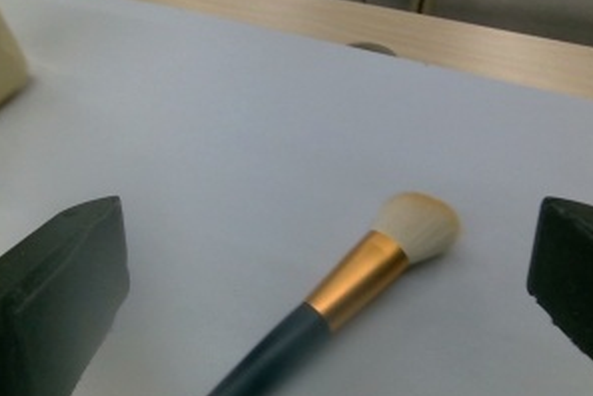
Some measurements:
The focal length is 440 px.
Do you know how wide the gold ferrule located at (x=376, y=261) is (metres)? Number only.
0.019
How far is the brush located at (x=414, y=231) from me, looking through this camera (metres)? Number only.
0.188
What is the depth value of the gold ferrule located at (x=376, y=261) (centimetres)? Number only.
18.2
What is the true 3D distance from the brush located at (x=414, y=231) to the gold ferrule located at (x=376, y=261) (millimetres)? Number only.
22
